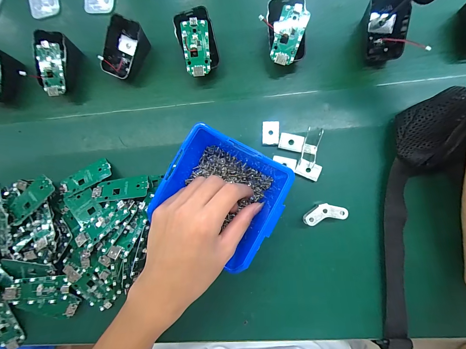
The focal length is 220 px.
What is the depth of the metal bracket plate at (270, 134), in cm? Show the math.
Endpoints: (270, 121), (270, 145)
True size ≈ 3.0 cm
Apparent size = 145 - 121 = 24 px
Distance = focal length · true size / apparent size = 220 · 3.0 / 24 = 27.5 cm
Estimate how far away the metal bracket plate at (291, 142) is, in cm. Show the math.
Endpoints: (279, 139), (303, 144)
True size ≈ 3.0 cm
Apparent size = √((303 - 279)² + (144 - 139)²) = 25 px
Distance = focal length · true size / apparent size = 220 · 3.0 / 25 = 26.4 cm
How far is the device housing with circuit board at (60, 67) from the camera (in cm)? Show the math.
Endpoints: (57, 31), (57, 96)
True size ≈ 8.5 cm
Apparent size = 96 - 31 = 65 px
Distance = focal length · true size / apparent size = 220 · 8.5 / 65 = 28.8 cm
